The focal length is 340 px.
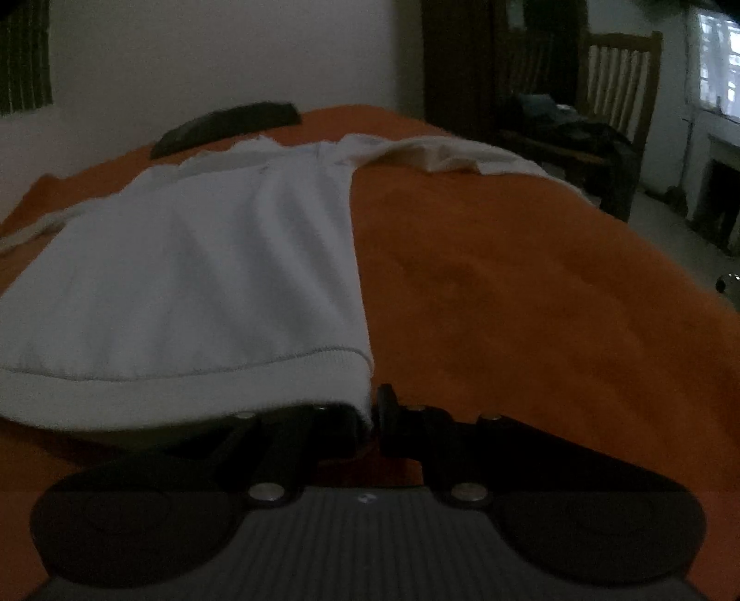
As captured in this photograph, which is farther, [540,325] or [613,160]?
[613,160]

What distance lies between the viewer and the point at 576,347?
0.180 m

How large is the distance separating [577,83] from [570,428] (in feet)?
5.171

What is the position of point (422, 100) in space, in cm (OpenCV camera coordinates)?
(25.9, -108.5, 148.3)

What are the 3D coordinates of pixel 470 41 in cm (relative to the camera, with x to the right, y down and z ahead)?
(39.9, -110.1, 101.9)

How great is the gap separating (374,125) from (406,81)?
0.906 m

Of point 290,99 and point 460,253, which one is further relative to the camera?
point 290,99

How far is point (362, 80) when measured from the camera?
4.390 ft

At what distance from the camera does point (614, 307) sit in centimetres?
20.4

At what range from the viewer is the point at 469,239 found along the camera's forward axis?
0.991 feet

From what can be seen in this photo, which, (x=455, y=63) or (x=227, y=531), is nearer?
(x=227, y=531)

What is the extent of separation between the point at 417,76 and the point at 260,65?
29.69 inches

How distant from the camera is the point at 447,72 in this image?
1241 millimetres

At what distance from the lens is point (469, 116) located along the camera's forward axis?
1.234 meters

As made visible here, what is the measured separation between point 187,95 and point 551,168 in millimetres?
1473

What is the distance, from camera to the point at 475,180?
1.453 ft

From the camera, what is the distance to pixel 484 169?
457 millimetres

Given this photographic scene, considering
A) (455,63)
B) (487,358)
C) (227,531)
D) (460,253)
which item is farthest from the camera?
(455,63)

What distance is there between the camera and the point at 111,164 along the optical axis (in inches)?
34.84

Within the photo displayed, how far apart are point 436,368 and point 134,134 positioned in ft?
5.367

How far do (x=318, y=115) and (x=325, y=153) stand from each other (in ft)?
2.226

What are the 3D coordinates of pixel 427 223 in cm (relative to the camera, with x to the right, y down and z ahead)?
(5.6, -9.3, 33.3)

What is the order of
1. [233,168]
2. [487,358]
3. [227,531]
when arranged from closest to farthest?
[227,531] < [487,358] < [233,168]
